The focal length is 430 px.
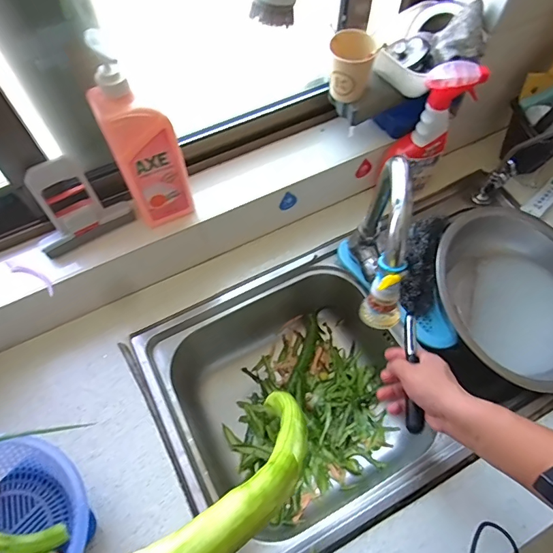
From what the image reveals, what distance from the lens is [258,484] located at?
263 millimetres

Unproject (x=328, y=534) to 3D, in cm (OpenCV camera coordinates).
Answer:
(6.9, 34.2, 56.4)

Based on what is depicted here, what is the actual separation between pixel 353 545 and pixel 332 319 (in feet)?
1.40

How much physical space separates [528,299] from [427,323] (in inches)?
7.71

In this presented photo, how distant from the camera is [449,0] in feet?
2.29

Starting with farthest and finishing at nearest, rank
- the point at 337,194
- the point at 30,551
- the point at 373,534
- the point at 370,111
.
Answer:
1. the point at 337,194
2. the point at 370,111
3. the point at 373,534
4. the point at 30,551

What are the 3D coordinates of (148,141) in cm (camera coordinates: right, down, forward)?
(-16.2, -17.0, 53.7)

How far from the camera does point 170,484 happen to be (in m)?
0.60

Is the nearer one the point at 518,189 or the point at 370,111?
the point at 370,111

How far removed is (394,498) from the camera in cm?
58.9

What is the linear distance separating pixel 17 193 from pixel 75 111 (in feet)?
0.48

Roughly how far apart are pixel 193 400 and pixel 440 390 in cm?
46.2

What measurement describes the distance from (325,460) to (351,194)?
502 mm

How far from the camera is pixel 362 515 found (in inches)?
22.77

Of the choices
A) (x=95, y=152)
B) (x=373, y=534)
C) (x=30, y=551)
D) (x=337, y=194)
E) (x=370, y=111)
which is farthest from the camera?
(x=337, y=194)

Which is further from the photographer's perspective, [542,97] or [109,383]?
[542,97]

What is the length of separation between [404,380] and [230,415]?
0.40 m

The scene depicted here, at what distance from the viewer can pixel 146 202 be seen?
24.77 inches

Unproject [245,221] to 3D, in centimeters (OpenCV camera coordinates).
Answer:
(-6.4, -11.4, 88.6)

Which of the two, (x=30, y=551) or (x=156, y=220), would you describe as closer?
(x=30, y=551)

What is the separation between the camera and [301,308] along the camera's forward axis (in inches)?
35.45

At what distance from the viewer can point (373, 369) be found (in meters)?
0.84

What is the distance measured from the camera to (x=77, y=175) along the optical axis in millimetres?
606
